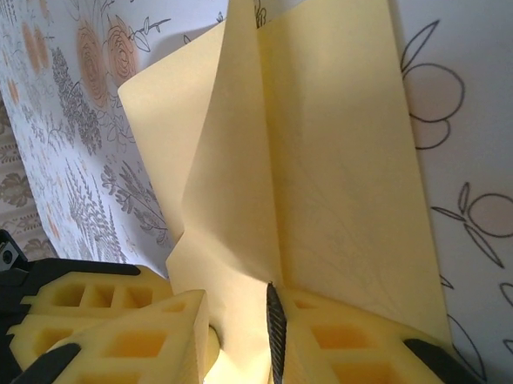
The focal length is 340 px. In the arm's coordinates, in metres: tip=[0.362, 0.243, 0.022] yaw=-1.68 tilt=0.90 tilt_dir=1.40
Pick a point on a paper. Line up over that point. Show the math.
Paper: at (339, 166)
Where the gripper would land: (259, 293)
Gap right in the image: about 0.018 m
Gap up in the image: about 0.043 m
Image right, in the arm's axes = (cos(yaw), sin(yaw)) = (cos(-1.68), sin(-1.68)) = (-0.109, -0.994)
Image up, in the arm's axes = (-sin(yaw), cos(yaw)) = (0.994, -0.109)
Move = gap right * image right + gap up * image up = 0.018 * (-0.109, -0.994) + 0.043 * (0.994, -0.109) = (0.041, -0.023) m
Goal = tip + move = (0.362, 0.243) + (0.041, -0.023) = (0.403, 0.220) m
Distance to move = sqrt(0.041^2 + (-0.023)^2) = 0.047 m
Already lined up (within 0.02 m)? 0.047 >= 0.02, so no
